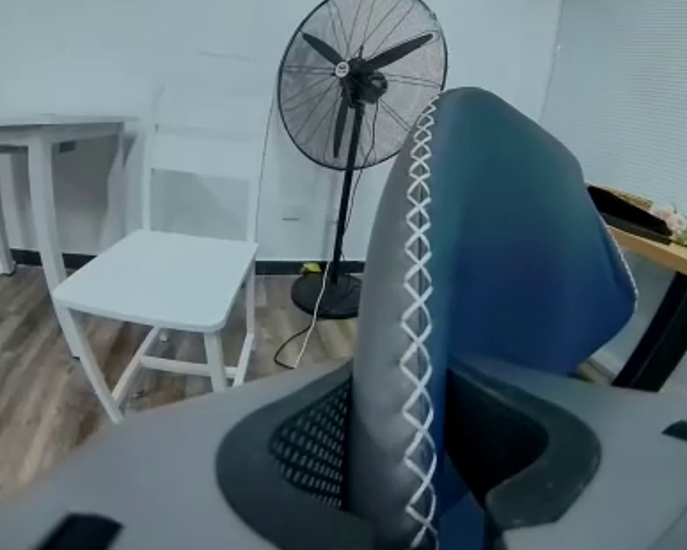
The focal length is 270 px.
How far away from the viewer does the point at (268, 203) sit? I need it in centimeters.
129.4 cm.
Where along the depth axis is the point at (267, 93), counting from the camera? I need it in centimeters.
Approximately 102.0 cm.
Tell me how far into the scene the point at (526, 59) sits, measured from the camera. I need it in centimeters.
102.4 cm or so.
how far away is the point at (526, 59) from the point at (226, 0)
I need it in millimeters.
~1652 mm
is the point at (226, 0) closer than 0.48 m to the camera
no
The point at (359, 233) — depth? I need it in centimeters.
Looks like 151.0 cm.
